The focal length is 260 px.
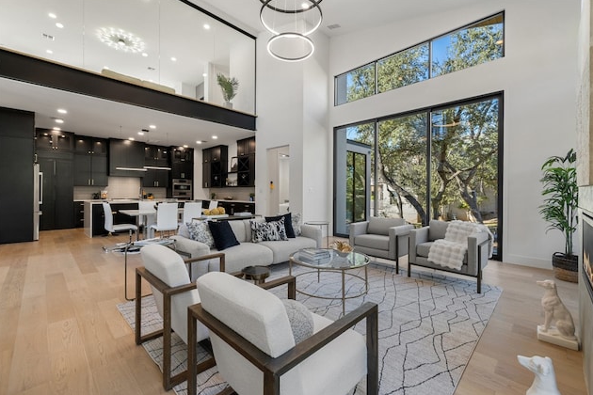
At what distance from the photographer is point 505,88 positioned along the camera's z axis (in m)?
4.44

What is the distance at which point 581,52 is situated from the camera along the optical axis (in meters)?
1.90

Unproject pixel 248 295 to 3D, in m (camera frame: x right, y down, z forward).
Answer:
(-0.19, 0.39, 1.05)

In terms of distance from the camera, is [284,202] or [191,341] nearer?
[191,341]

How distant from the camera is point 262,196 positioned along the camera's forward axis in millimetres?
7282

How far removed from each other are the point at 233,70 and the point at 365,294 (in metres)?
7.41

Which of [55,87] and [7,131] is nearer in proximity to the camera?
[55,87]

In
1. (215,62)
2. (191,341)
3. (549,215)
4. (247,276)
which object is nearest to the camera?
(191,341)

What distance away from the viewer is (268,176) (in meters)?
7.23

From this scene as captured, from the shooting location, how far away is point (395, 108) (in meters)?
5.83

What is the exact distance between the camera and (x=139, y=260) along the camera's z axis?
4.49 m

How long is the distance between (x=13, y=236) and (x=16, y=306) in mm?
4328

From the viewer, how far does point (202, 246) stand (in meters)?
2.99

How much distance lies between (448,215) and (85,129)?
30.4 ft

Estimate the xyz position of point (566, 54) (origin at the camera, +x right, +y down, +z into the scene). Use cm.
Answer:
(400, -213, 394)

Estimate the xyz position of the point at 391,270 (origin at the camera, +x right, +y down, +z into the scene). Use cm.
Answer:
(144, 111, 402)

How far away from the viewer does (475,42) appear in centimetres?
490

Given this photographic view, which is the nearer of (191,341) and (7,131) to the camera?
(191,341)

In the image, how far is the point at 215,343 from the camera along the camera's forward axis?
51.4 inches

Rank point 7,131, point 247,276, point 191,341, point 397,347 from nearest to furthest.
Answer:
point 191,341 → point 397,347 → point 247,276 → point 7,131

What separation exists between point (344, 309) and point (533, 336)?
157cm

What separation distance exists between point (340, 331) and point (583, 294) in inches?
78.7

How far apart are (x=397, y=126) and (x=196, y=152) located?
7439mm
